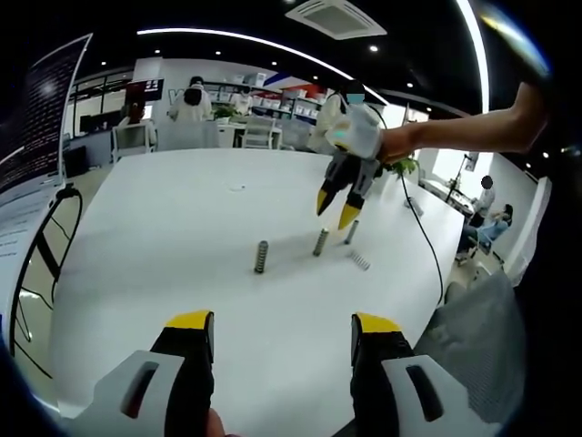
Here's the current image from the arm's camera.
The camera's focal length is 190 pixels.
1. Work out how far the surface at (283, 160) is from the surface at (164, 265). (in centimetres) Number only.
87
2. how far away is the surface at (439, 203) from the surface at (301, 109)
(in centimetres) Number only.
507
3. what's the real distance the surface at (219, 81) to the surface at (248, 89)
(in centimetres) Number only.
90
